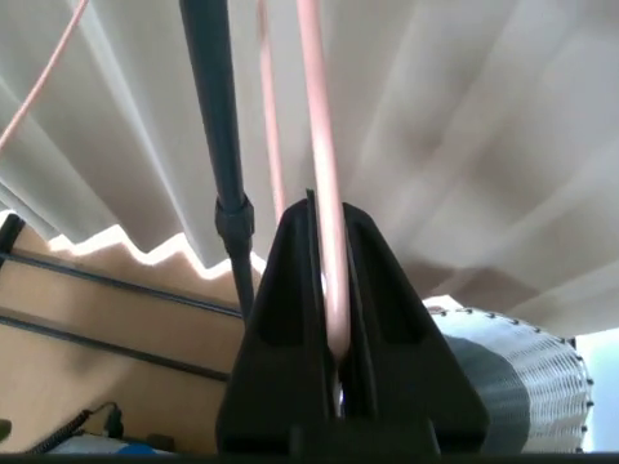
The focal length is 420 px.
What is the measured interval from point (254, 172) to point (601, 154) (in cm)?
46.7

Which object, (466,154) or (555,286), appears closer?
(466,154)

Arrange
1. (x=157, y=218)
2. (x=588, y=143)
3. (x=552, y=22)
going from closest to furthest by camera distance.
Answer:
(x=552, y=22) < (x=588, y=143) < (x=157, y=218)

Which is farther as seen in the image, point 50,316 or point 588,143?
point 50,316

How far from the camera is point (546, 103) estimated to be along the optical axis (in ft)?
1.49

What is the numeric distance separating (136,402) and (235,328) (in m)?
0.28

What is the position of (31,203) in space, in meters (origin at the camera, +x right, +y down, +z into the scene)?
(-0.538, -0.056, 0.787)

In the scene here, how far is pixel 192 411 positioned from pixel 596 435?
2.907ft

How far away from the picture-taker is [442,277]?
1.02m

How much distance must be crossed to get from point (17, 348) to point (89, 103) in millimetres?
744

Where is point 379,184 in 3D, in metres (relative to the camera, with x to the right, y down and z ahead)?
(0.107, -0.071, 0.642)

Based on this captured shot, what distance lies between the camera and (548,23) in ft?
1.19

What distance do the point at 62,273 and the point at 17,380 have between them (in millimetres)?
260

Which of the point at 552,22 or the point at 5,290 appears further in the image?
the point at 5,290

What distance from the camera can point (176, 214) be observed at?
0.89m

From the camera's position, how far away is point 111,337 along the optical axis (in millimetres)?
985

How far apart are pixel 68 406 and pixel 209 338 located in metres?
0.34

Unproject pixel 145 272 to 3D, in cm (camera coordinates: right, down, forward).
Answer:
(-41.6, 10.3, 104.6)

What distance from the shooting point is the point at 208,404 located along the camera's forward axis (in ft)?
3.15

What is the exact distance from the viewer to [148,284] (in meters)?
1.04

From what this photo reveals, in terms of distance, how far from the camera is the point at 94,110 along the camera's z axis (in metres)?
0.52

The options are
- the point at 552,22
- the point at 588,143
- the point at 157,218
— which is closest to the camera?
the point at 552,22

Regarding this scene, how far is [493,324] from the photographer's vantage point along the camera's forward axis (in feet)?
2.43
